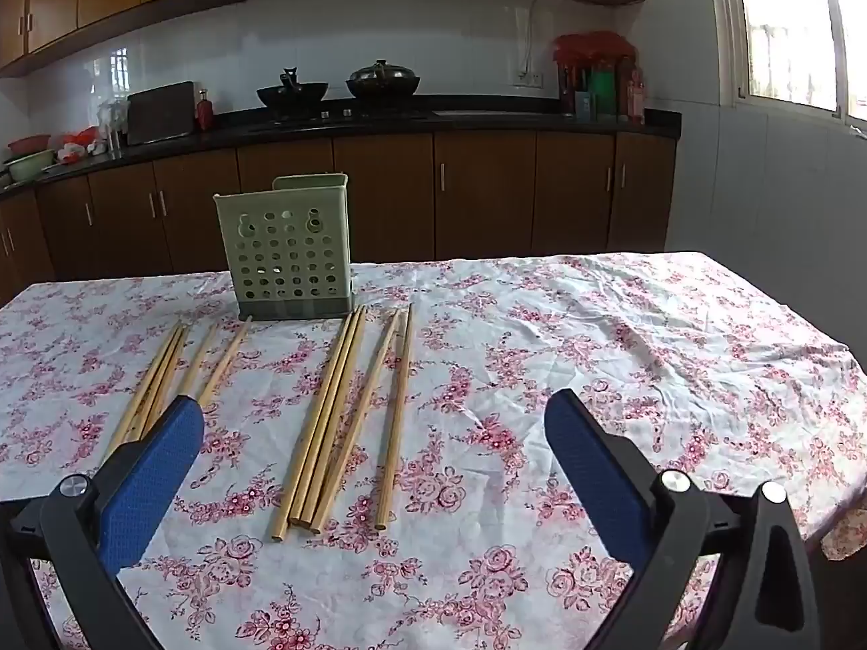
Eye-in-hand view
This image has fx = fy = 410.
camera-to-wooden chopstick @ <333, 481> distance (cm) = 23.6
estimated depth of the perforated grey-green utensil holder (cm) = 39.2
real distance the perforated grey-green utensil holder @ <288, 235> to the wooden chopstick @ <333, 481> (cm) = 23.7
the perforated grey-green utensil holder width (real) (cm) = 12.7
